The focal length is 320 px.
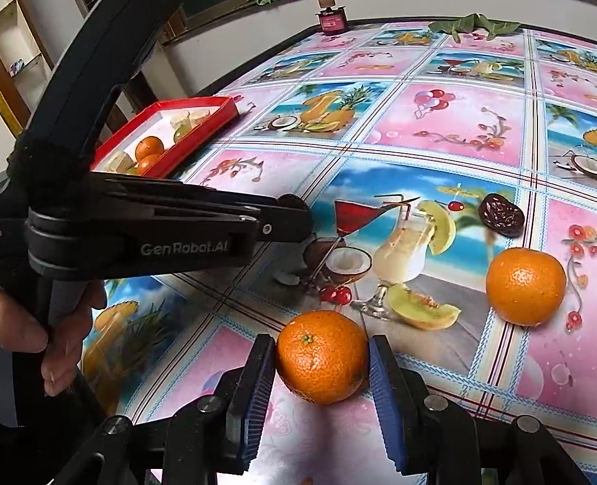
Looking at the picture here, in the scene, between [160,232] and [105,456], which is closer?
[105,456]

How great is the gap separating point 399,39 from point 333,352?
1.802 ft

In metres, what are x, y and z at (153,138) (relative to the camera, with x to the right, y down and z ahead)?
(-0.172, -0.123, 0.335)

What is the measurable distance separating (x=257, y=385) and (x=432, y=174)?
17.4cm

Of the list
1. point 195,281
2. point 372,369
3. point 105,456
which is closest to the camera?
point 105,456

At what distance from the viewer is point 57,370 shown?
111 mm

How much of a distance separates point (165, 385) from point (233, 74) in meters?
0.595

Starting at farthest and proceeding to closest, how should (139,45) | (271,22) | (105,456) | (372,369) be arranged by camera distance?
(271,22)
(372,369)
(139,45)
(105,456)

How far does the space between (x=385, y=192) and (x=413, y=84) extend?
184mm

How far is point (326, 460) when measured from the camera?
10.5 centimetres

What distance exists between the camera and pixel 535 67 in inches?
10.92

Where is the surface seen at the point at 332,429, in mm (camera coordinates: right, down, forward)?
(13, 77, 114)

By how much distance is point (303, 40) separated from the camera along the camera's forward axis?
24.72 inches

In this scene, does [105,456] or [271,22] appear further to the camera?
[271,22]

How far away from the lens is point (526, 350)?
4.20 inches

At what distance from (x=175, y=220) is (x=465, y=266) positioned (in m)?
0.135

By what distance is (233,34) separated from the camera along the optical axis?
1.529 metres

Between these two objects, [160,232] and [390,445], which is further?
[160,232]

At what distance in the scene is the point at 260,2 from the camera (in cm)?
128.1

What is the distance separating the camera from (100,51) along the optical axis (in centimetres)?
7.3

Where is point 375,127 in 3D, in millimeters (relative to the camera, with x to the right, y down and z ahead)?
(65, -100, 258)

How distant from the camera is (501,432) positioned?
61 millimetres

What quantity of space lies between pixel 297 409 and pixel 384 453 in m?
0.043
